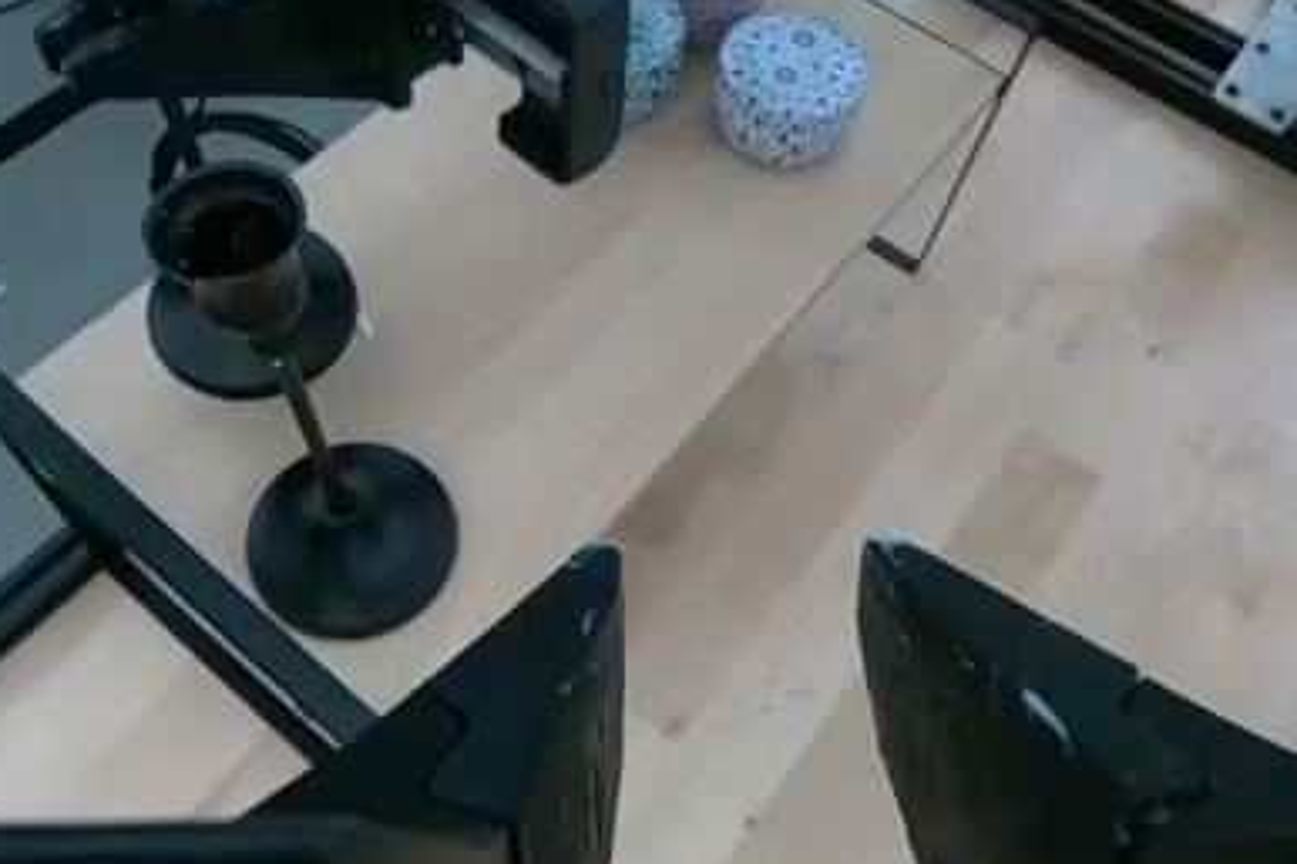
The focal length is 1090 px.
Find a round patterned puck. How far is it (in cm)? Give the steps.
Pixel: (794, 79)
Endpoints: (791, 15), (791, 166)
Apparent span = 166 - 15 = 151 px
Actual span ~ 6.4 cm
Depth = focal length * actual span / apparent span = 1090 * 6.4 / 151 = 46.2 cm
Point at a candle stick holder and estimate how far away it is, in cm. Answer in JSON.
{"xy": [351, 536], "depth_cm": 34.7}
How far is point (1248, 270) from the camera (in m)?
0.653
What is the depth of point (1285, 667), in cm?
52.4
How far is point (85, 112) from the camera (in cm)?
173.9
